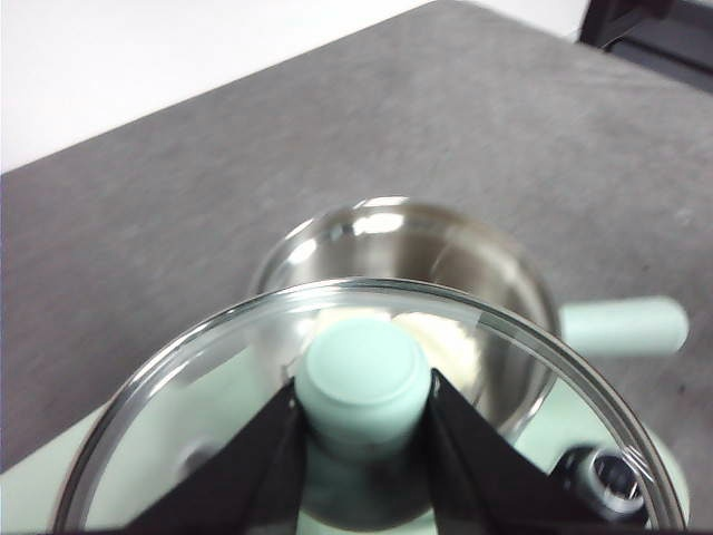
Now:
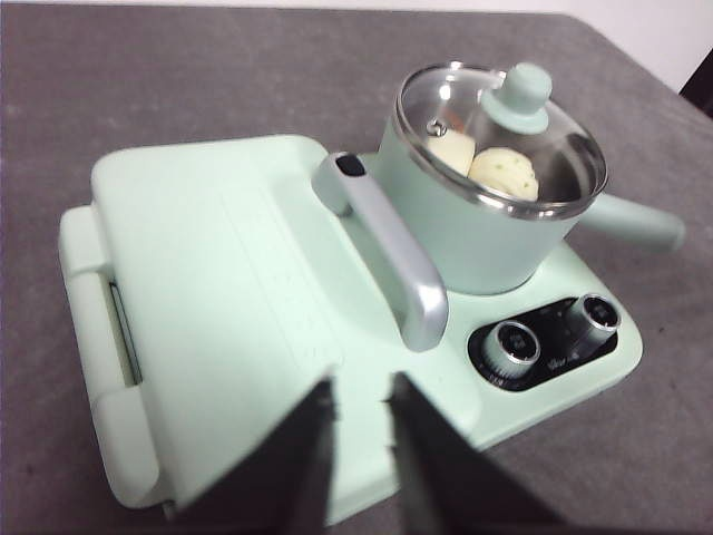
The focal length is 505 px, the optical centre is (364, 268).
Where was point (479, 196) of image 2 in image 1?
hidden
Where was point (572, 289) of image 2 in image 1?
[569, 431]
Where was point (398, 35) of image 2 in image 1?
[263, 106]
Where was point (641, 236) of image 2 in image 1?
[631, 345]
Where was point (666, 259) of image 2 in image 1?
[653, 279]
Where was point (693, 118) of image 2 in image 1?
[615, 71]
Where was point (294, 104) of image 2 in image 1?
[161, 260]
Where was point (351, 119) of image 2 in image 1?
[236, 250]
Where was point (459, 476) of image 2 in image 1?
on the gripper
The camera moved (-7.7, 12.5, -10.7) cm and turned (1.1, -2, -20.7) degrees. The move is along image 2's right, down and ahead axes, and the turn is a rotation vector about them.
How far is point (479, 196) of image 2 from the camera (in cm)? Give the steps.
Match in image 1: hidden, so can't triangulate
Depth by eye ≈ 31.0 cm
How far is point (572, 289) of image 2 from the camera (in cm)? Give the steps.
Match in image 1: (569, 431)
Lens distortion: small
Corrected for the turn = (569, 431) rotated by (-1.1, 2, 20.7) degrees = (517, 510)
Shift in y = 510 − 289 = 221 px
Pixels from centre = 510 − 268 = 242 px
Depth = (focal length × move down − pixels from centre × move ahead) ÷ shift = (505 × 12.5 − 242 × (-10.7)) ÷ 221 = (6312.5 − (-2589.4)) ÷ 221 = 8901.9 ÷ 221 = 40.3 cm
